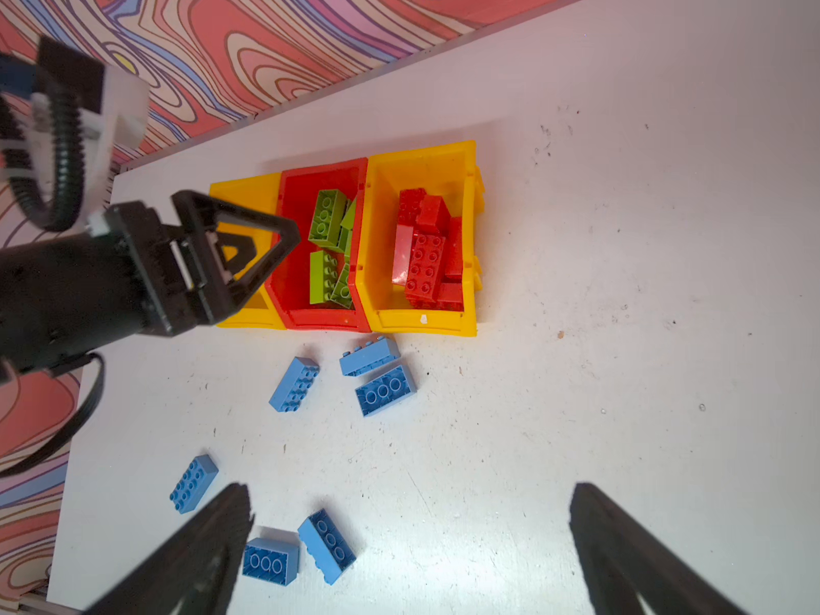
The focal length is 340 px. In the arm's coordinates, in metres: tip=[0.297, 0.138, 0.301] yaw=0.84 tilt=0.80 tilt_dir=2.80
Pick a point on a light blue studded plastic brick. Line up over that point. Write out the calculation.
Light blue studded plastic brick: at (372, 355)
Where the gripper would land: (505, 429)
Error right in the image ≈ -0.137 m
Error up in the image ≈ 0.075 m
Image right, in the arm's axes = (cos(yaw), sin(yaw)) = (cos(0.84), sin(0.84)) = (0.667, 0.745)
Image up, in the arm's axes = (-sin(yaw), cos(yaw)) = (-0.745, 0.667)
Move = error right × image right + error up × image up = -0.137 × (0.667, 0.745) + 0.075 × (-0.745, 0.667) = (-0.147, -0.052) m
New position = tip + move = (0.297, 0.138) + (-0.147, -0.052) = (0.150, 0.086) m
Distance to move = √((-0.147)² + (-0.052)²) = 0.156 m
Lined up before the move (within 0.02 m)? 0.156 ≥ 0.02, so no
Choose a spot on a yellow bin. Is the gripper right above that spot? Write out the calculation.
Yellow bin: at (441, 169)
Where the gripper would land: (505, 429)
Error right in the image ≈ -0.043 m
Error up in the image ≈ 0.258 m
Image right, in the arm's axes = (cos(yaw), sin(yaw)) = (cos(0.84), sin(0.84)) = (0.667, 0.745)
Image up, in the arm's axes = (-sin(yaw), cos(yaw)) = (-0.745, 0.667)
Move = error right × image right + error up × image up = -0.043 × (0.667, 0.745) + 0.258 × (-0.745, 0.667) = (-0.221, 0.140) m
New position = tip + move = (0.297, 0.138) + (-0.221, 0.140) = (0.076, 0.278) m
Distance to move = √((-0.221)² + 0.140²) = 0.262 m
Lined up (within 0.02 m)? 0.262 ≥ 0.02, so no
